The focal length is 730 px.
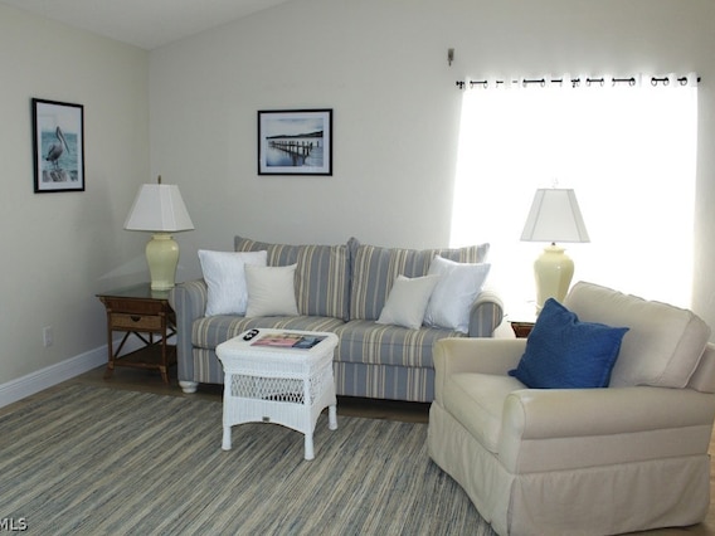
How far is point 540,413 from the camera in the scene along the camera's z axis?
8.65 ft

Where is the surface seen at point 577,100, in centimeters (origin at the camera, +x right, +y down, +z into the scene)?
(143, -110, 482)

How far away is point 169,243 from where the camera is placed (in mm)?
4982

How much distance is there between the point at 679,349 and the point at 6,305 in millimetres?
3574

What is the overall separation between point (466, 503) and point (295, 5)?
369 centimetres

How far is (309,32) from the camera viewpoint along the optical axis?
17.2 ft

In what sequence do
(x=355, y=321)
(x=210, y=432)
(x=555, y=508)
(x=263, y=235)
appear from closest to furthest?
(x=555, y=508)
(x=210, y=432)
(x=355, y=321)
(x=263, y=235)

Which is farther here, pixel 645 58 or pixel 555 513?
pixel 645 58

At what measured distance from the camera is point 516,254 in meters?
4.98

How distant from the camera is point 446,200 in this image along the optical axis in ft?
16.7

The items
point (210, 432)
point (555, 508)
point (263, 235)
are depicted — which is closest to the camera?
point (555, 508)

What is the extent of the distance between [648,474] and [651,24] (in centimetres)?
310

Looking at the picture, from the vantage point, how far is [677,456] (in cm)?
286

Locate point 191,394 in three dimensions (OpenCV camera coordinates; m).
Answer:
(-1.03, 0.78, 4.53)

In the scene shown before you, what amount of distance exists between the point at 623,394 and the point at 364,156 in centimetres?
292

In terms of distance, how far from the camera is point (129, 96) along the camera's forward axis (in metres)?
5.36

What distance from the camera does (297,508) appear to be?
303 centimetres

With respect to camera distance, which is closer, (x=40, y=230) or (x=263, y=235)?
(x=40, y=230)

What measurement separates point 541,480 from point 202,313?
8.25 ft

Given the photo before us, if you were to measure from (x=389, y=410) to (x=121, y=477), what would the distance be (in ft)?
5.32

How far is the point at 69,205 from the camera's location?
4.75 meters

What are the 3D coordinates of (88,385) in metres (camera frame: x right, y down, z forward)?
(-1.73, 0.76, 4.68)

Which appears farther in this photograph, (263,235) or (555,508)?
(263,235)
